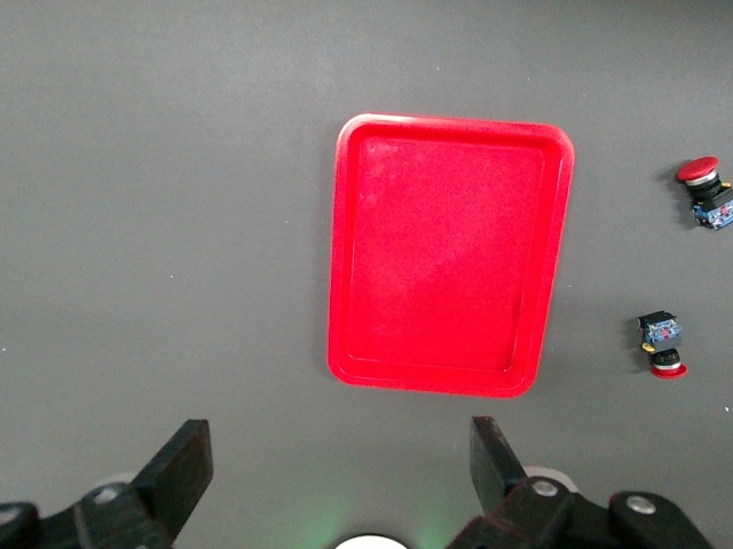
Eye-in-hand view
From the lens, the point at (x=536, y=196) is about 52.4 cm away.
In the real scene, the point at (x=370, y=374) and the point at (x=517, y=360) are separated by 18.8 cm, point to point.
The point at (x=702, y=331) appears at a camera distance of 55.2 cm.
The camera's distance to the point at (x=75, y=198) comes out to 55.8 cm.
